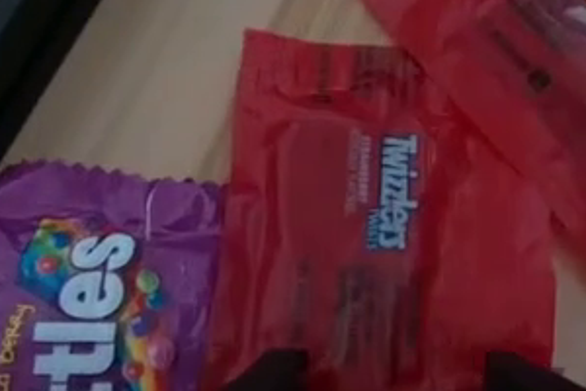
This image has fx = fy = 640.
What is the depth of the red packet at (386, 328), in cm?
11.2
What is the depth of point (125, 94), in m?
0.132
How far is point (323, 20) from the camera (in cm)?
13.4
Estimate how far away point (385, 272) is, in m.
0.106
